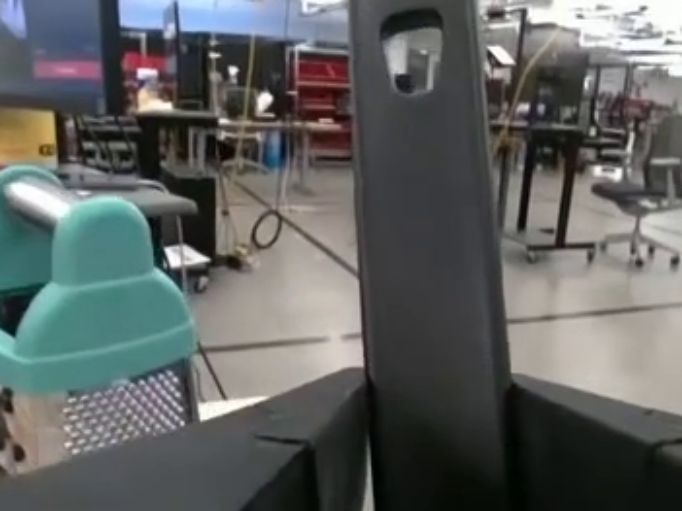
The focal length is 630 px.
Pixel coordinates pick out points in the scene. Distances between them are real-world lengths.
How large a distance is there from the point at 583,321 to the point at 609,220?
2.074 m

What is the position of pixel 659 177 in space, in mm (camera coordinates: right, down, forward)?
(2363, -575, 4578)

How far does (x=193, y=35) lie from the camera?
4.897 meters

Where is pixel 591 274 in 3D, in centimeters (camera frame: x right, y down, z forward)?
(167.6, 13.1, 412.4)

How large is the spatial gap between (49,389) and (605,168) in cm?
523.8

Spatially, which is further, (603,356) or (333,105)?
(333,105)

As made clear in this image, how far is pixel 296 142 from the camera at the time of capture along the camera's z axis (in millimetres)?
5843

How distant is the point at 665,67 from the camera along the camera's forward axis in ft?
16.972

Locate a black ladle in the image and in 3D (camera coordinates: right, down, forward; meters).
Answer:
(428, 271), at (0.013, 0.002, 0.091)

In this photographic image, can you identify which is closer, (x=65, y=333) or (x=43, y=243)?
(x=65, y=333)

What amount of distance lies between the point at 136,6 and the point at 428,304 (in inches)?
214.44

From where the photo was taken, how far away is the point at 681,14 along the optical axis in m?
5.185

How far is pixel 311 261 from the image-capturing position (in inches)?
164.70

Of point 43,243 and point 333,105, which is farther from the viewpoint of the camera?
point 333,105

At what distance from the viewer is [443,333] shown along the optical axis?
88 mm

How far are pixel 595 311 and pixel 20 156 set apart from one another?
3131mm

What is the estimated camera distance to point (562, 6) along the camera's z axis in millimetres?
5124

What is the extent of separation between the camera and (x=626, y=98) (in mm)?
4848
